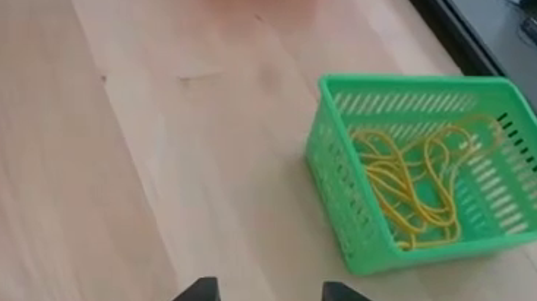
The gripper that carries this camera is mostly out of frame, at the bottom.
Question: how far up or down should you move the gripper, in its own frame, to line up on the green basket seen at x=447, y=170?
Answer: 3.1 centimeters down

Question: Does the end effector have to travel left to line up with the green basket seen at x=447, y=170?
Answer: No

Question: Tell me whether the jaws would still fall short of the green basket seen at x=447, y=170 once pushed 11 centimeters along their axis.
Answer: Yes

